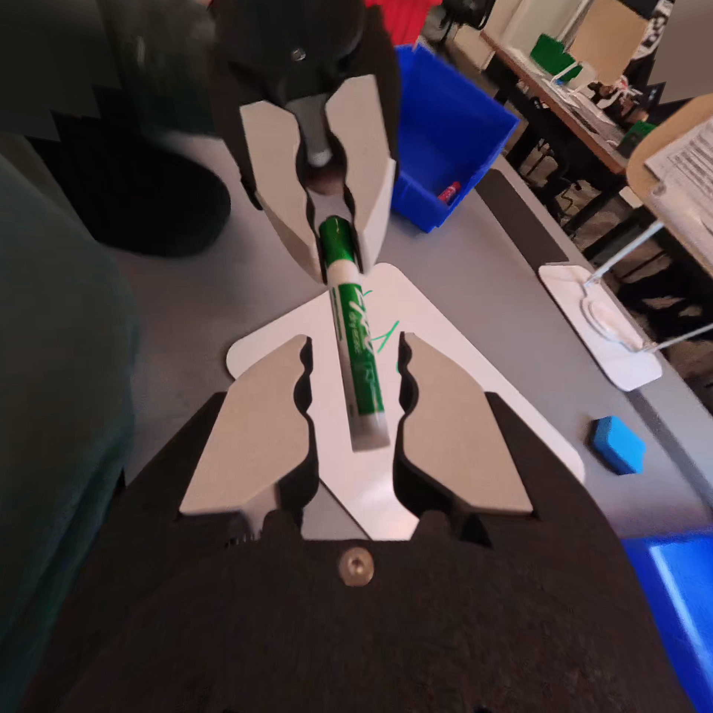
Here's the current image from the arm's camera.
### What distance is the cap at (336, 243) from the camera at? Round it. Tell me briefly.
Roughly 0.15 meters from the viewpoint.

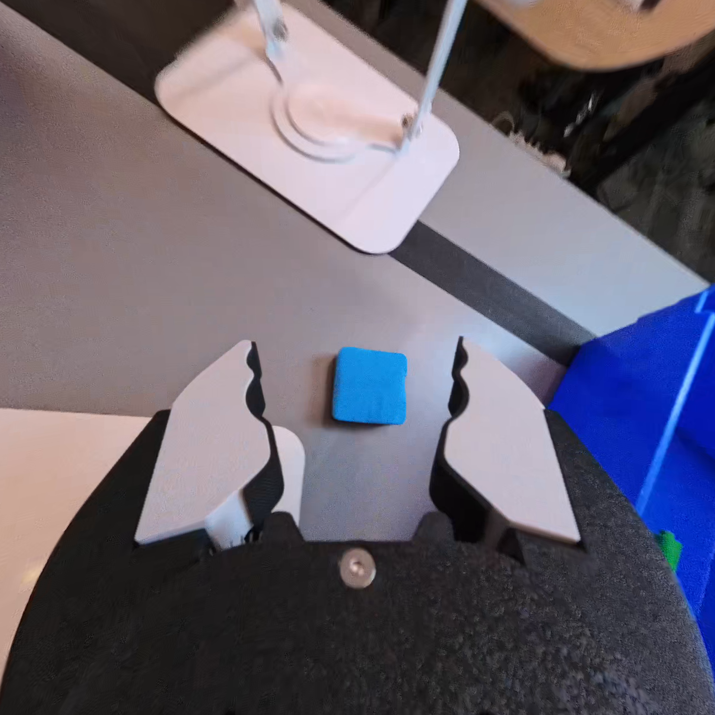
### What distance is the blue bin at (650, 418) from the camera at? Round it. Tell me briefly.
Roughly 0.16 meters from the viewpoint.

